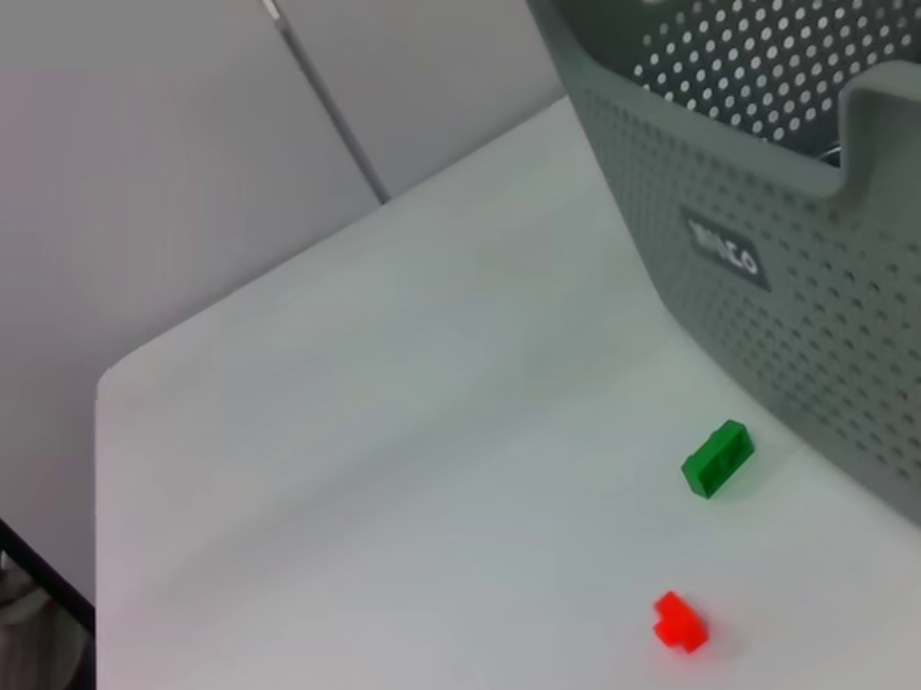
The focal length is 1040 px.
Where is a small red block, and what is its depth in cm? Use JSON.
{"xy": [680, 627], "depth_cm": 37.0}
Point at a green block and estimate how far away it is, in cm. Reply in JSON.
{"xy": [730, 445], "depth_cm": 42.8}
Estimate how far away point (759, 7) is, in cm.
53.3
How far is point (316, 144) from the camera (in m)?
0.774
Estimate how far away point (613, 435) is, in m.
0.485
